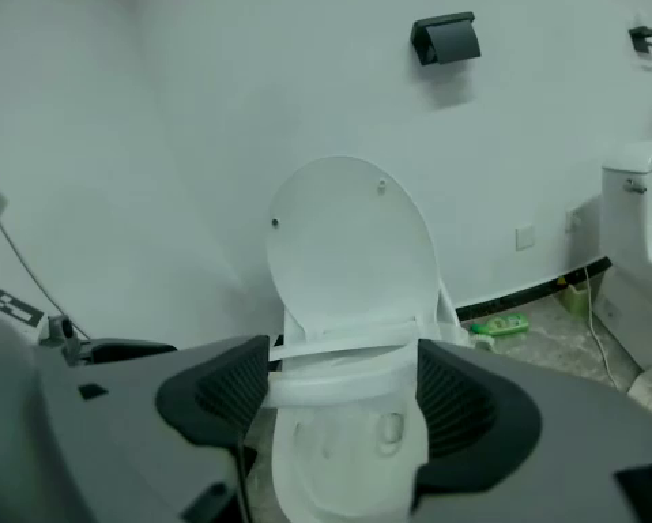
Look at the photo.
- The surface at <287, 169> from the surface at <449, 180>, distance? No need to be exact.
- 56 cm.
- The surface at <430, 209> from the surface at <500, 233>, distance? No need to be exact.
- 29 cm.
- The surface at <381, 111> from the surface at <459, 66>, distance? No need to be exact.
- 29 cm.
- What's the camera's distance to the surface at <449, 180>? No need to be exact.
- 56 cm.
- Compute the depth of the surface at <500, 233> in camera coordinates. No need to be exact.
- 59 cm.
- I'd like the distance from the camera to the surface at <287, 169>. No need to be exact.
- 68 cm.
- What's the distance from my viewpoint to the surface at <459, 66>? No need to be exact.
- 37 cm.
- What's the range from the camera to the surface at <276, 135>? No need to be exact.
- 62 cm.
